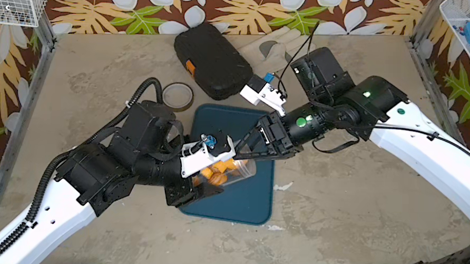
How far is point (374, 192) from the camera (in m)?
0.92
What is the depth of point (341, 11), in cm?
120.3
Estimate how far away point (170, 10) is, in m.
1.20
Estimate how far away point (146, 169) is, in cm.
57.5
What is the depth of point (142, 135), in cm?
53.1
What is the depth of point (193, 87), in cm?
110.6
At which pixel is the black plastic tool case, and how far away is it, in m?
(208, 56), 1.103 m
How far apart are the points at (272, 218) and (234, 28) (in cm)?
61.4
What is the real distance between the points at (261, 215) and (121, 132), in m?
0.47
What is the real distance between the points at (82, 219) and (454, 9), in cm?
110.0
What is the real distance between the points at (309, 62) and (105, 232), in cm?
59.7
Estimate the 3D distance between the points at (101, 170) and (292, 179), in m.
0.56
